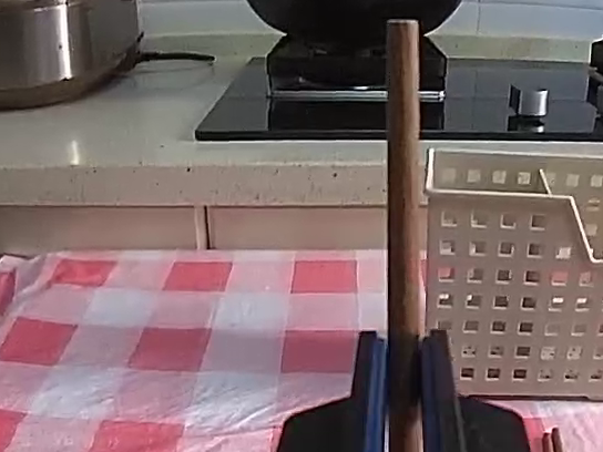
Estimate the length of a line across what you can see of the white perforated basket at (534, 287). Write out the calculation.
Real size ≈ 16.3 cm
Edge pixels: (545, 155), (545, 400)
Size in the image = 400 - 155 = 245 px
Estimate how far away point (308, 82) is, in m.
0.799
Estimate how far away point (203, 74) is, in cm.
94.8
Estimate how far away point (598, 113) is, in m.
0.779
